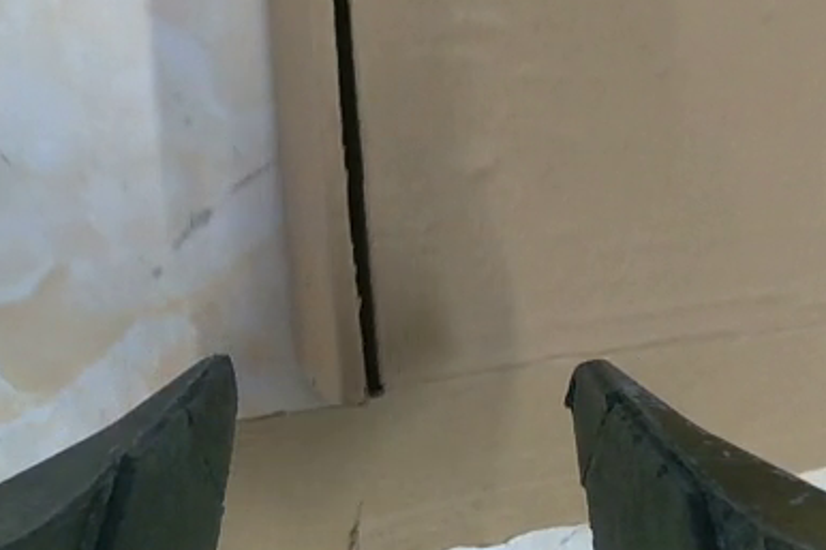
Where is the cardboard box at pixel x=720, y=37 left-right relative to the gripper fingers, and how far?
That's 7.1 centimetres to the right.
Is the cardboard box beyond where the jaws end up after a 20 centimetres advance along their pointing direction? Write 1 for yes and 0 for no.
0
